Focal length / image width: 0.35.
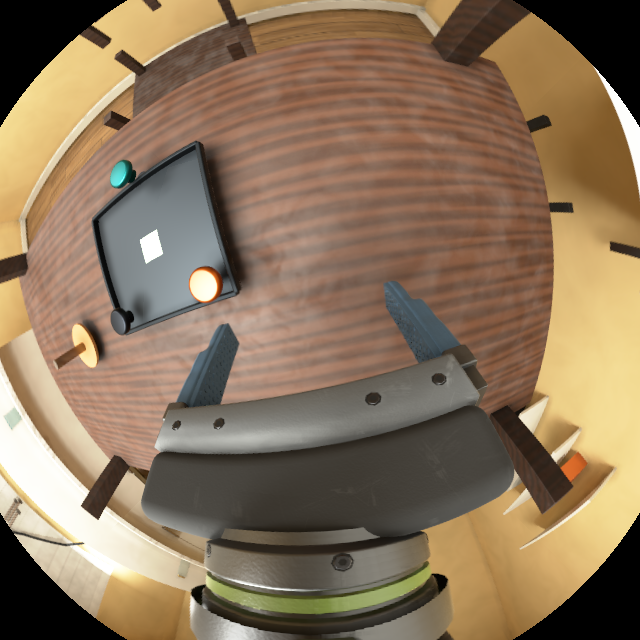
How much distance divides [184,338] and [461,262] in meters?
0.383

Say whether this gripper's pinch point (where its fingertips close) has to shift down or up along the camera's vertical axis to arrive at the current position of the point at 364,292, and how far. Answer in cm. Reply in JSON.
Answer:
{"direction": "up", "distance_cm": 2.8}

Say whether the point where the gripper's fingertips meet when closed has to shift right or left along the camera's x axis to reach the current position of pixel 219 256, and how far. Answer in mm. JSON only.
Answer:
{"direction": "left", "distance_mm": 98}

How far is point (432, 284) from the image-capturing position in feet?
0.824

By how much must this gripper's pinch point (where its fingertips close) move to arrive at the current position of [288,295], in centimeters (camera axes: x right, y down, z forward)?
(-2.7, -2.5, 10.1)

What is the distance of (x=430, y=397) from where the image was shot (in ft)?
0.180

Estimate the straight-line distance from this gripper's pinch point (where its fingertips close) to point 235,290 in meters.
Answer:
0.105

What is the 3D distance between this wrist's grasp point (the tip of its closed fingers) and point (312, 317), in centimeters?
11.1

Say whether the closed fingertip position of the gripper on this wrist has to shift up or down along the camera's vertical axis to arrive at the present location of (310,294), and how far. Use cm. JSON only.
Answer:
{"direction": "up", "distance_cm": 2.6}

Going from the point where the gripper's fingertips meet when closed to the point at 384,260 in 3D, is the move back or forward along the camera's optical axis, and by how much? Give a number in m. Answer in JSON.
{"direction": "forward", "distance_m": 0.088}

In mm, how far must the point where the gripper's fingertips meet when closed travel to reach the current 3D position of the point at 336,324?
118

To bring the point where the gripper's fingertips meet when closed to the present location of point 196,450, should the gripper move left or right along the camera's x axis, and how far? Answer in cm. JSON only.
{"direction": "left", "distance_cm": 3.0}

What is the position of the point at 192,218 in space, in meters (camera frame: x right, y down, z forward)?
(-0.140, -0.112, 0.203)

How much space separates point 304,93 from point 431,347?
0.983 feet

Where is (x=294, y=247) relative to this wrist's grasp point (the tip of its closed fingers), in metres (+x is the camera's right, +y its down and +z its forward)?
(-0.018, -0.076, 0.083)

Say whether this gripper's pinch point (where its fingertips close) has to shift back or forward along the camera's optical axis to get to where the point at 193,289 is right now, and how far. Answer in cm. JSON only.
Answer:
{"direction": "forward", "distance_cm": 3.8}

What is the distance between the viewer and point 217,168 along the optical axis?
0.663ft

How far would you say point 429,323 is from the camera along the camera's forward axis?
0.322ft

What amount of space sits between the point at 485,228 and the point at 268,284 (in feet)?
0.952

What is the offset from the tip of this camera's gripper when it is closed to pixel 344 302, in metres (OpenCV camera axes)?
(0.038, -0.017, 0.105)
